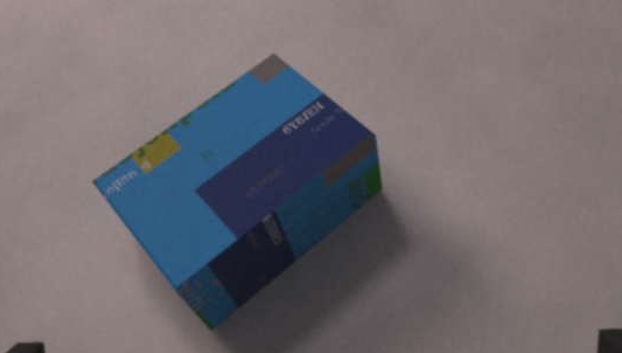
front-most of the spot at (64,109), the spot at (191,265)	the spot at (191,265)
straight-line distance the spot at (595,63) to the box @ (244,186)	118 millimeters
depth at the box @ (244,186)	148 millimeters
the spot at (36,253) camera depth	181 millimeters
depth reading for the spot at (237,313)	159 millimeters
